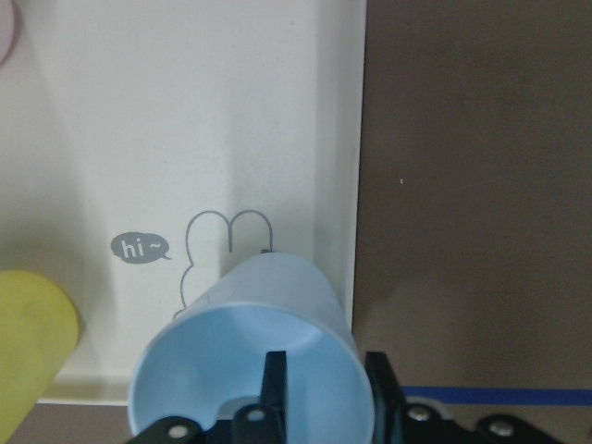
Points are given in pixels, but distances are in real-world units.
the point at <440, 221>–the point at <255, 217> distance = 89 millimetres
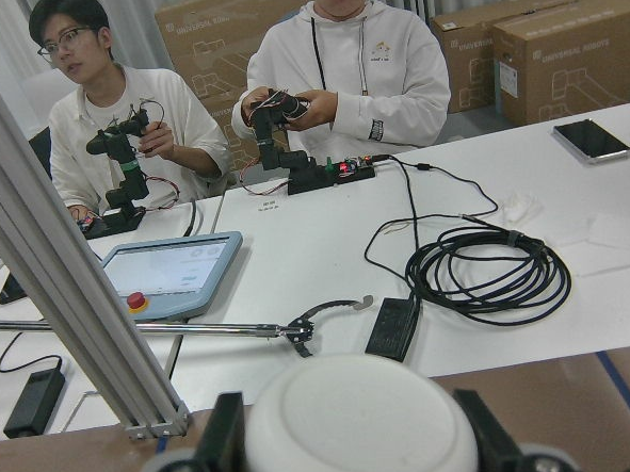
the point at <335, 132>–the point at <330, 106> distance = 84 millimetres
